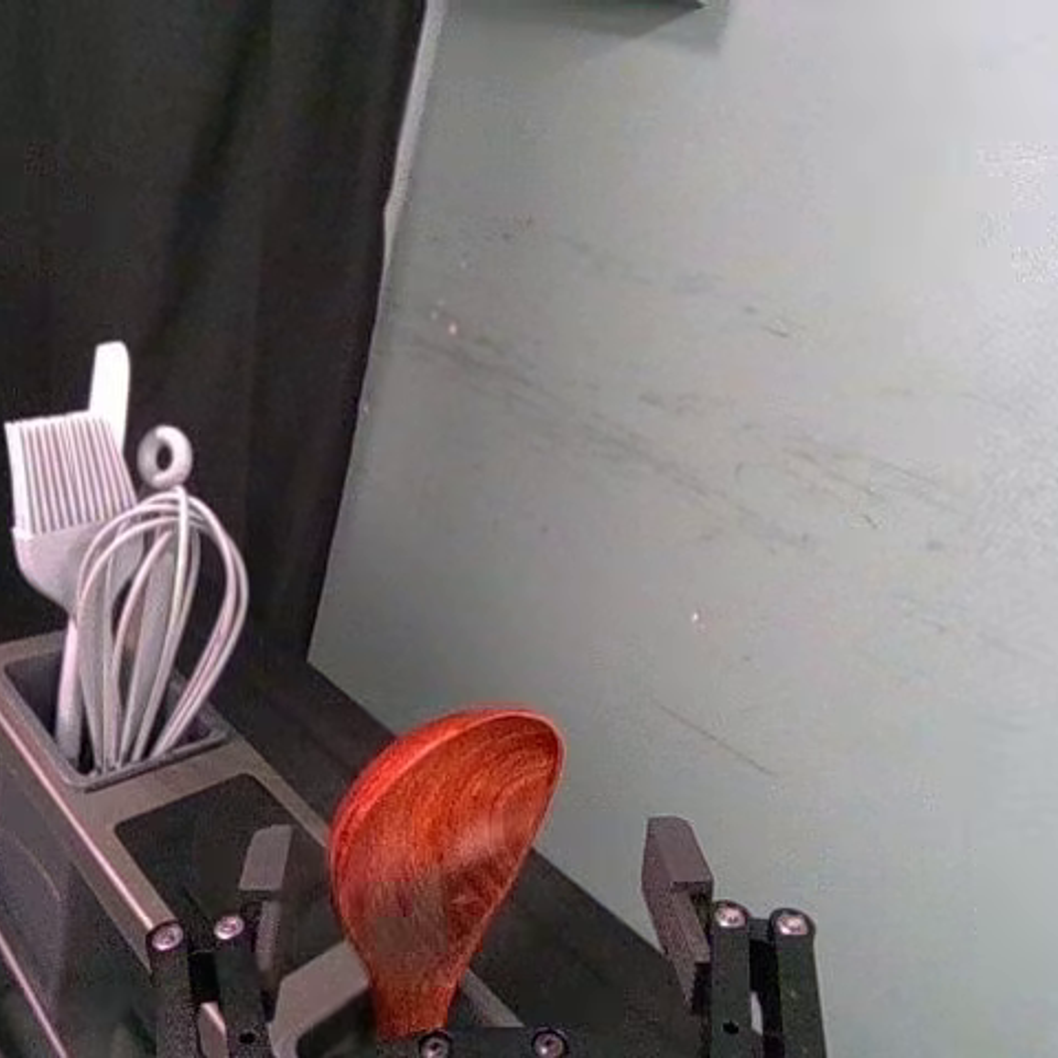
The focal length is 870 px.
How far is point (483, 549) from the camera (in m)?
0.86
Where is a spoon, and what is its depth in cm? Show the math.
Pixel: (439, 847)
Endpoints: (366, 964), (496, 708)
Size in pixels = √((496 − 366)² + (964 − 708)²) = 287 px
Physical size ≈ 6.3 cm
Distance = focal length × physical size / size in pixels = 870 × 6.3 / 287 = 19.1 cm
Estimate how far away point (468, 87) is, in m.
0.78
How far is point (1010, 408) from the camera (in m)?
0.56
